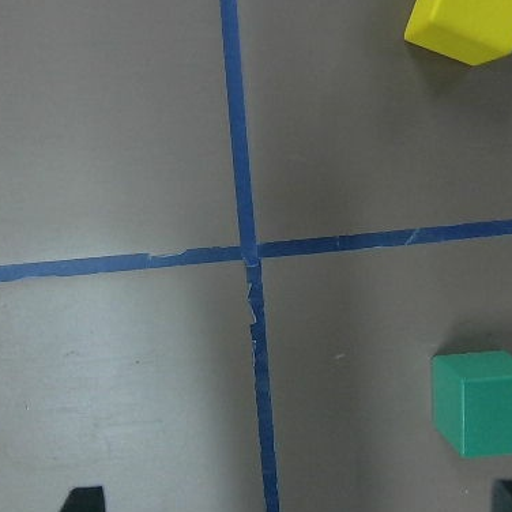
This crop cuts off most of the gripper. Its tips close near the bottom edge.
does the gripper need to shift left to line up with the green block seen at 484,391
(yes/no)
no

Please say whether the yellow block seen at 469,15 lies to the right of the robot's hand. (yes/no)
yes

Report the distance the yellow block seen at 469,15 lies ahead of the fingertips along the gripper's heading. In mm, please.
I'd say 193mm.

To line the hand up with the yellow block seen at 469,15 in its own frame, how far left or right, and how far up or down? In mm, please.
Go 104mm to the right and 171mm up.

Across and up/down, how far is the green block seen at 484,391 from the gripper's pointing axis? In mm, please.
You'd move 124mm to the right and 35mm down.

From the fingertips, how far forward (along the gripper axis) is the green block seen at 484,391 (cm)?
Approx. 20.3cm.

